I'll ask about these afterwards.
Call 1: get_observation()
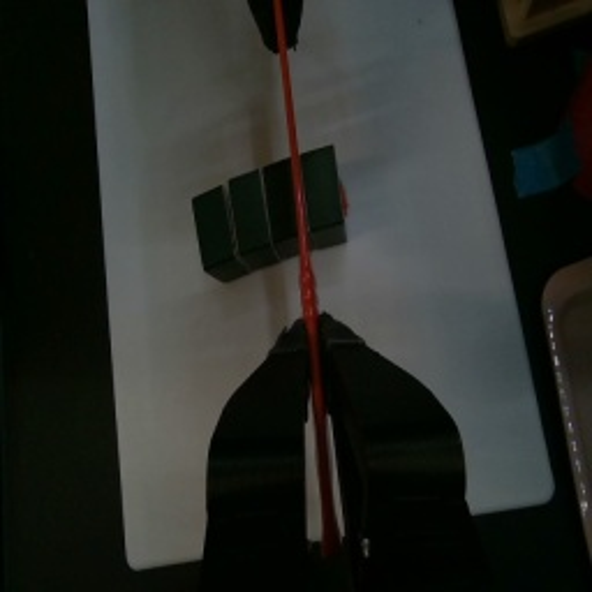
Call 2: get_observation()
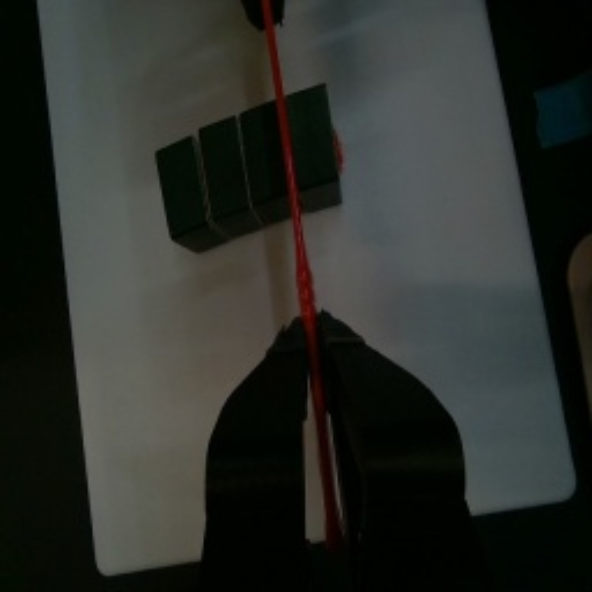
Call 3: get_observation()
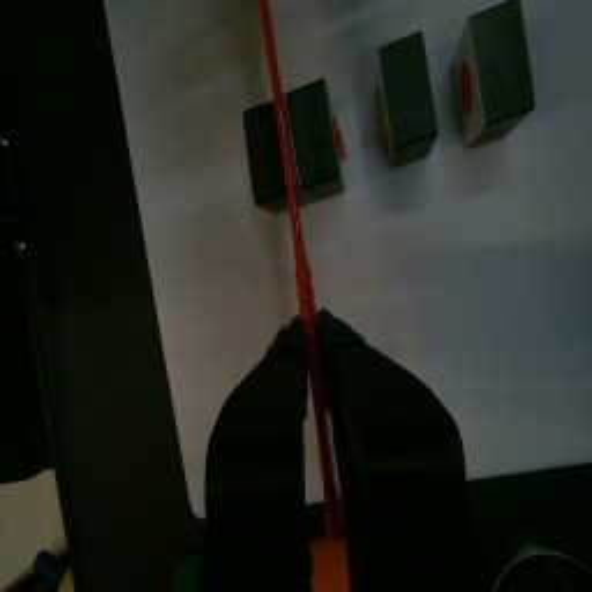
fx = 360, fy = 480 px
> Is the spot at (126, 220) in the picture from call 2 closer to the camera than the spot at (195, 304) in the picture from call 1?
yes
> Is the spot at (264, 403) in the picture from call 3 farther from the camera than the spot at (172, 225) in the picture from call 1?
no
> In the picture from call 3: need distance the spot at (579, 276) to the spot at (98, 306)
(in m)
0.274
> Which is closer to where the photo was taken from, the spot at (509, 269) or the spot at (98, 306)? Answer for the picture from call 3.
spot at (509, 269)
